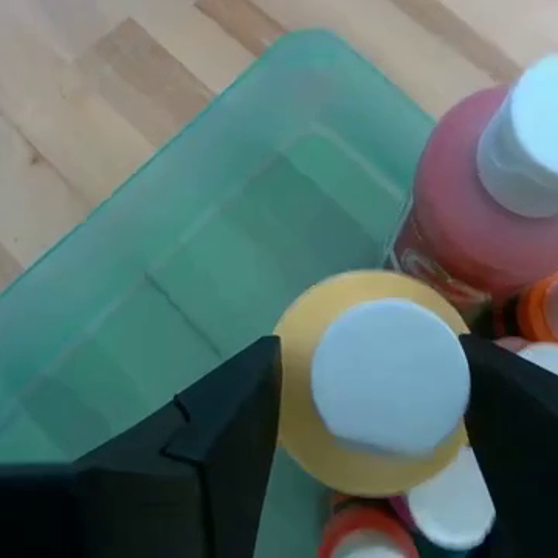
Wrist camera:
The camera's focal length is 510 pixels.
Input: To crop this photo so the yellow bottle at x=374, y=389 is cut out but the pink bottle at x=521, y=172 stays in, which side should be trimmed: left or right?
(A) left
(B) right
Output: (A)
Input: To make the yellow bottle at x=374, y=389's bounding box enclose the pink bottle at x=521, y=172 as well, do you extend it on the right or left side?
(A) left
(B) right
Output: (B)
